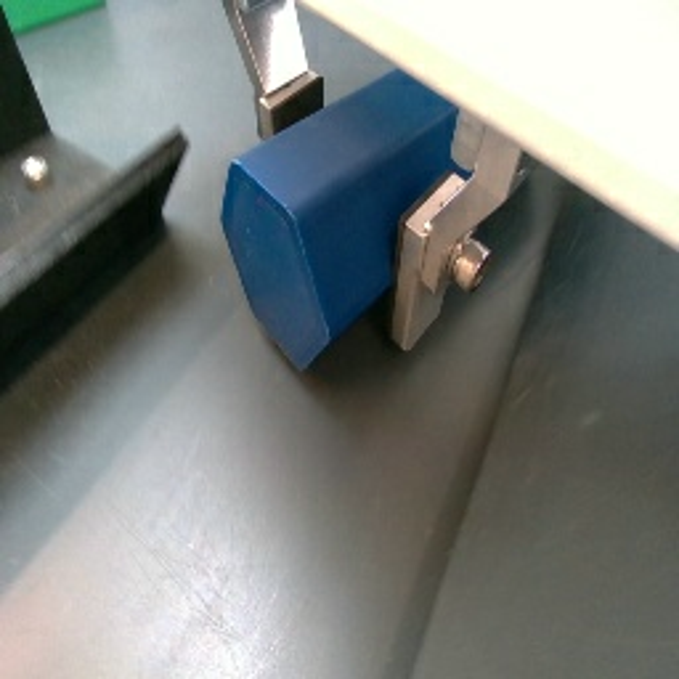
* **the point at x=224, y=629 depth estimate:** 10.0 centimetres
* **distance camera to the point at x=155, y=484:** 11.8 centimetres
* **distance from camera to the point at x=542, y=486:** 9.5 centimetres
